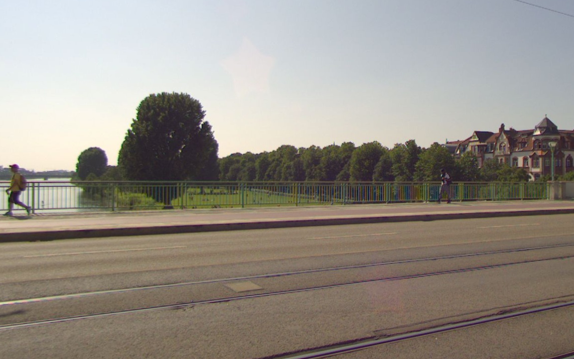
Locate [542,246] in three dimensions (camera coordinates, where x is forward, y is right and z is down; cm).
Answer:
(906, 495, 125)

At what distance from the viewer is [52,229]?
13.0 m

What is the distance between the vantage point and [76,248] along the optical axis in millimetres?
10336

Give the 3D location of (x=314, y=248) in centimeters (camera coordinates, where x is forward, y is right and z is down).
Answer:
(970, 57, 130)

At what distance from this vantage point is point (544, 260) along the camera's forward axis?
24.6ft

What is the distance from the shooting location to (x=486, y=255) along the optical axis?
8.16m

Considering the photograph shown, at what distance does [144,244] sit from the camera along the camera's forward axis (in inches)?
418

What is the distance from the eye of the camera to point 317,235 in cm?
1171

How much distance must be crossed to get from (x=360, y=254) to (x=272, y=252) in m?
1.84

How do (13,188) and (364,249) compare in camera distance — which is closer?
(364,249)

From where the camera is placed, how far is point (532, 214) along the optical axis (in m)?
18.1

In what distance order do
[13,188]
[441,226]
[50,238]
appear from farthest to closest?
[13,188], [441,226], [50,238]

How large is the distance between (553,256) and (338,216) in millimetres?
9137

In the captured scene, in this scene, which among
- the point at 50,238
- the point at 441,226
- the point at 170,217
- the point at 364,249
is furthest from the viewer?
the point at 170,217

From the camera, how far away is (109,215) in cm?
1542

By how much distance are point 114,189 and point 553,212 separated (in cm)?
1717

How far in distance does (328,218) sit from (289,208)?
6.64ft

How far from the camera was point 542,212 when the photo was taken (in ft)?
63.6

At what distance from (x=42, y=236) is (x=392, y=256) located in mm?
8787

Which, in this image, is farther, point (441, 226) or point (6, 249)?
point (441, 226)

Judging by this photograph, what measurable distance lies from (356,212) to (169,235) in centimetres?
725

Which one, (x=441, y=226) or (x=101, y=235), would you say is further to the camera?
(x=441, y=226)

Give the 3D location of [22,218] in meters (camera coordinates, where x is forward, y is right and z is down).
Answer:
(14.60, -7.39, 1.05)
